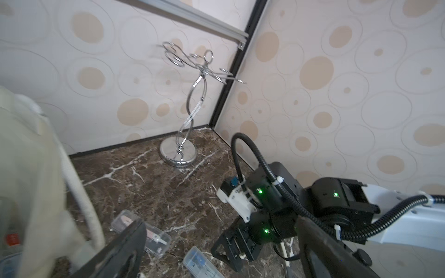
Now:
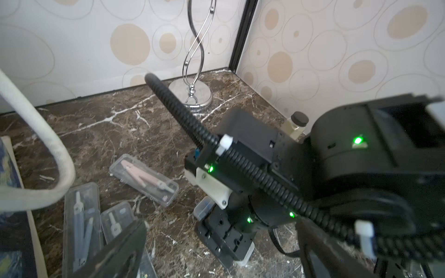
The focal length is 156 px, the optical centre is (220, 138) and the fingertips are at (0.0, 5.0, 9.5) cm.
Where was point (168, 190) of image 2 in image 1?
[161, 242]
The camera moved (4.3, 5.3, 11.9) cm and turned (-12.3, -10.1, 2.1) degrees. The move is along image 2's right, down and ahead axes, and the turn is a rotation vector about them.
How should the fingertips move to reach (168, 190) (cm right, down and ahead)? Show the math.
In image 1: (161, 242)
Lens distortion: small
With the camera's turn undone = (161, 242) rotated by (12.3, 10.1, -2.1) degrees = (198, 197)
Parallax in x = 198 − 168 = 30 px
Pixels from centre = 198 − 220 = -22 px
Depth = (focal length × move right − pixels from centre × move ahead) ÷ parallax = (156 × 4.3 − (-22) × 11.9) ÷ 30 = (670.8 − (-261.8)) ÷ 30 = 932.6 ÷ 30 = 31.1 cm
Right of the camera ≈ -10.5 cm
Down from the camera ≈ 9.7 cm
Offset = (right, down, depth) − fingertips = (-10.5, 9.7, 31.1) − (0.0, 5.0, 9.5) = (-10.5, 4.7, 21.6) cm
Would the fingertips close on that exact spot? no
